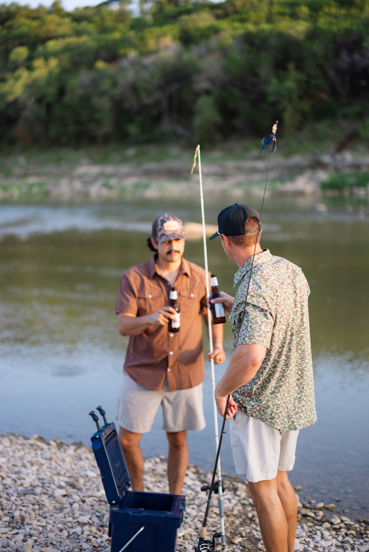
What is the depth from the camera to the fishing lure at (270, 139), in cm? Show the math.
Edge pixels: (276, 120), (273, 153)
Actual span across the view ≈ 18.9 cm
Span in the image = √((276 - 273)² + (153 - 120)²) = 33 px
Focal length ≈ 530 px
Distance from the camera = focal length · actual span / span in the image = 530 · 18.9 / 33 = 303.5 cm
